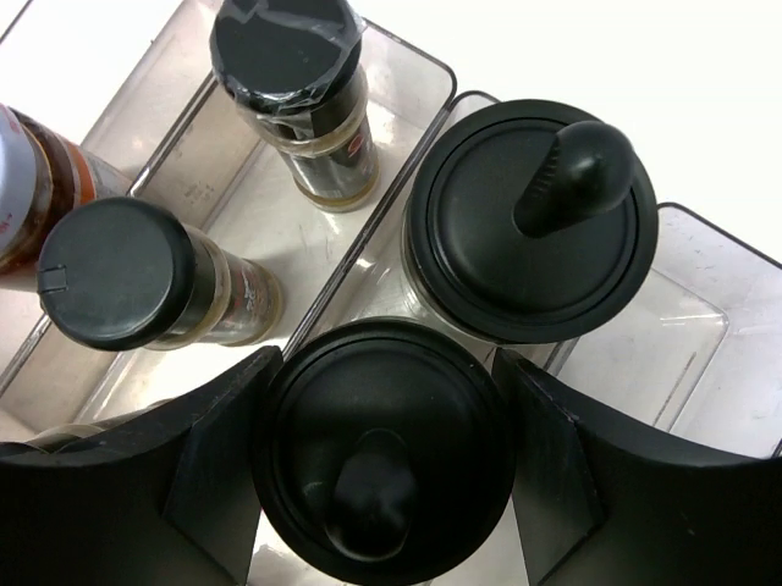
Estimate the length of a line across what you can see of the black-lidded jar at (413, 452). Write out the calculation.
Real size ~ 5.9 cm
Edge pixels: (252, 452), (513, 452)
Size in pixels = 513 - 252 = 261 px
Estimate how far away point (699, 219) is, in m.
0.166
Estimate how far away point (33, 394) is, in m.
0.225
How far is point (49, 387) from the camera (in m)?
0.224
